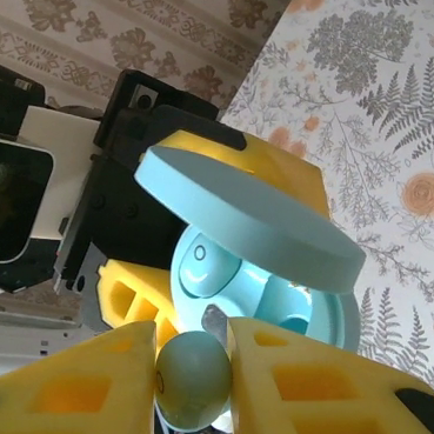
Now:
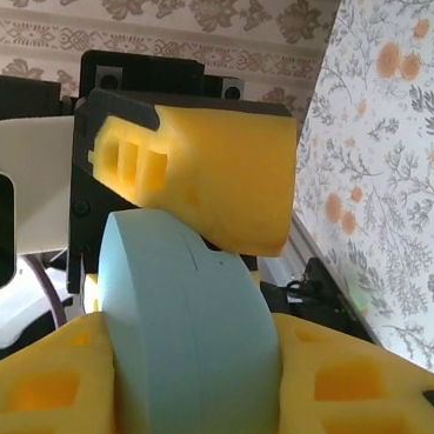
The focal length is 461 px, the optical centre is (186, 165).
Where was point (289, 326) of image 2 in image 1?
on the gripper
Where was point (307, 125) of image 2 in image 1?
hidden
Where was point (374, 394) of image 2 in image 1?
on the gripper
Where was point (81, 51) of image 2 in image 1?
out of view
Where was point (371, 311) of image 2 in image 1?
hidden
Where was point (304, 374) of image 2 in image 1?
on the gripper
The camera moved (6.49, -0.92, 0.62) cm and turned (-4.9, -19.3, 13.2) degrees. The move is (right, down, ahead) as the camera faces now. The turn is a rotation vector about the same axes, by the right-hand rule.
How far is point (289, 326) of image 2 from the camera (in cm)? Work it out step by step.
Match in image 1: it moves with the camera, so can't triangulate
Depth ≈ 8.5 cm
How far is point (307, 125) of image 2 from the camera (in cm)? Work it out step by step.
Match in image 1: hidden, so can't triangulate
Depth ≈ 70.2 cm
